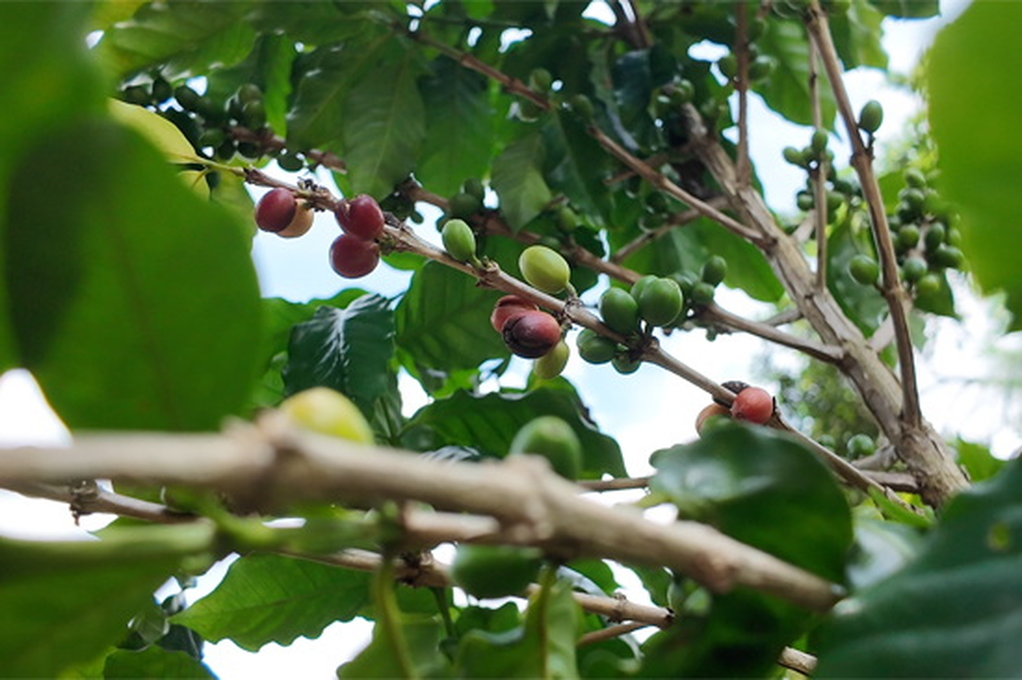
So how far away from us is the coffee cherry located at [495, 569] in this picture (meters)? 0.187
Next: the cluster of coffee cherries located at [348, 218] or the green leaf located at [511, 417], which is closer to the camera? cluster of coffee cherries
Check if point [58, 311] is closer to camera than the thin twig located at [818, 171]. yes
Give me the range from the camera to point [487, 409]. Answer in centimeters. 38.6
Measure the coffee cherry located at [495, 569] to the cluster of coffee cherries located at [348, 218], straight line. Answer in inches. 5.1
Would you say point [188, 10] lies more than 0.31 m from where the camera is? yes
